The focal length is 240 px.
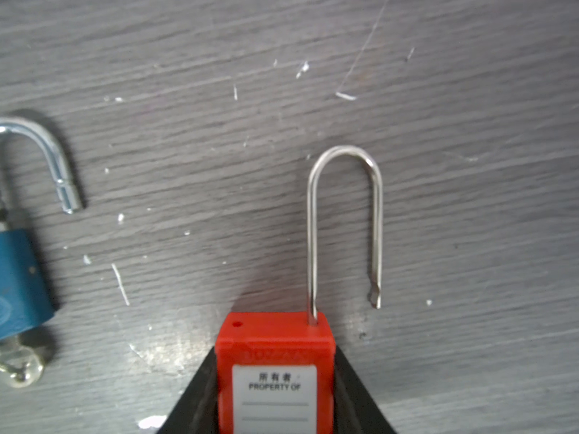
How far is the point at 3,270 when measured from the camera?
0.259ft

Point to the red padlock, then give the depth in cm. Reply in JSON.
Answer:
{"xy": [274, 349], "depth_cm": 7.6}

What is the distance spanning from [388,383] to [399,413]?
14 mm

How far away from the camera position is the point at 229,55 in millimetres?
88

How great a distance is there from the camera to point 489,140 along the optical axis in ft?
0.310

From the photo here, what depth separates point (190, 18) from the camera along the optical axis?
0.086 metres

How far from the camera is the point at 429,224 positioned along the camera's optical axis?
0.096 metres

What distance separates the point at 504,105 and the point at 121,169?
0.472ft

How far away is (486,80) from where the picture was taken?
0.304 ft

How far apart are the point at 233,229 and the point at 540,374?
135 mm

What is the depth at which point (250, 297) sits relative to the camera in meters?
0.096

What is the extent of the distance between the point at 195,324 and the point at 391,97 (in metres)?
0.111

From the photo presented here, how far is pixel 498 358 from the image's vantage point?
102mm

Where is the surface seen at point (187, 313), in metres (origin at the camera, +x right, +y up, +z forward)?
(-0.041, -0.036, 0.095)

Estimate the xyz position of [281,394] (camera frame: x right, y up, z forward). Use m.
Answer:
(-0.003, -0.052, 0.076)

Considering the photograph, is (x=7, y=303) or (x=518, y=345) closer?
(x=7, y=303)
